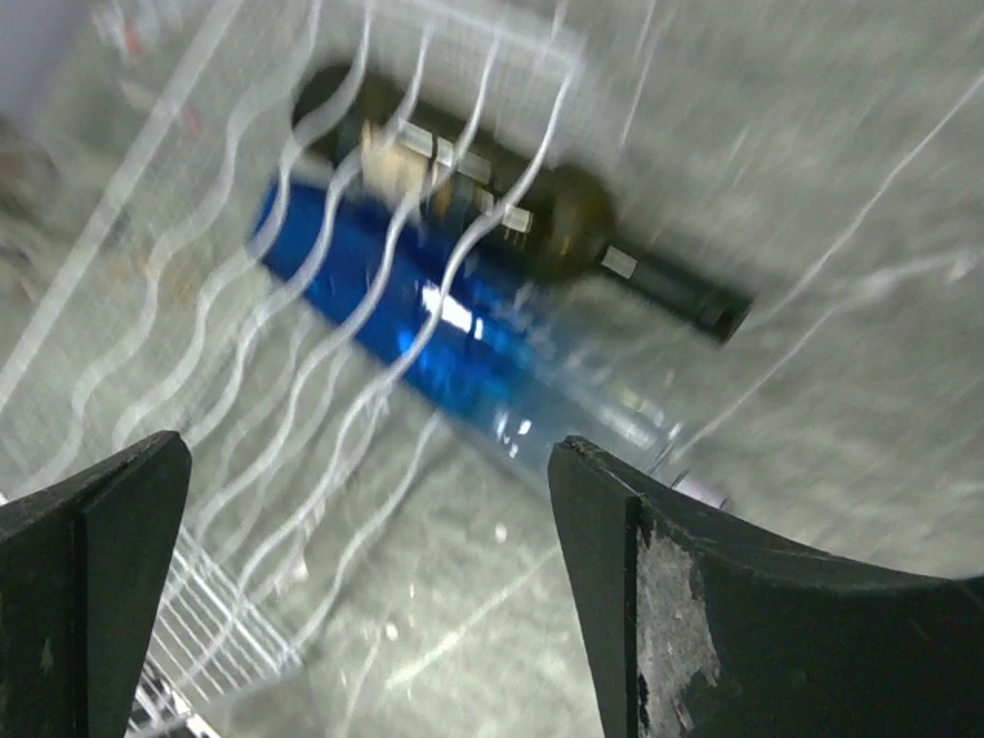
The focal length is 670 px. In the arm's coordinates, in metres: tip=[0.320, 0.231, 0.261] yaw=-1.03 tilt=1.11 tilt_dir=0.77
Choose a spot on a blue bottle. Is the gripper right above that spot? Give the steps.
Blue bottle: at (489, 372)
Where the gripper would land: (577, 477)
Gap right in the image ~ -0.032 m
Gap up in the image ~ 0.053 m
Image right, in the arm's axes = (cos(yaw), sin(yaw)) = (cos(-1.03), sin(-1.03)) = (0.515, -0.857)
Image up, in the arm's axes = (-sin(yaw), cos(yaw)) = (0.857, 0.515)
Move = gap right * image right + gap up * image up = -0.032 * (0.515, -0.857) + 0.053 * (0.857, 0.515) = (0.029, 0.055) m
Goal = tip + move = (0.320, 0.231) + (0.029, 0.055) = (0.349, 0.286) m
Length of the move = sqrt(0.029**2 + 0.055**2) = 0.062 m
Lined up (within 0.02 m)? 0.062 >= 0.02, so no
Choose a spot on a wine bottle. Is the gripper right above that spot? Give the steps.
Wine bottle: at (557, 239)
Where the gripper would land: (577, 477)
Gap right in the image ~ 0.006 m (measured parallel to the ground, though from here the point appears left of the landing spot)
Gap up in the image ~ 0.121 m
Image right, in the arm's axes = (cos(yaw), sin(yaw)) = (cos(-1.03), sin(-1.03)) = (0.515, -0.857)
Image up, in the arm's axes = (-sin(yaw), cos(yaw)) = (0.857, 0.515)
Move = gap right * image right + gap up * image up = 0.006 * (0.515, -0.857) + 0.121 * (0.857, 0.515) = (0.107, 0.057) m
Goal = tip + move = (0.320, 0.231) + (0.107, 0.057) = (0.427, 0.288) m
Length of the move = sqrt(0.107**2 + 0.057**2) = 0.121 m
Lined up (within 0.02 m)? 0.121 >= 0.02, so no
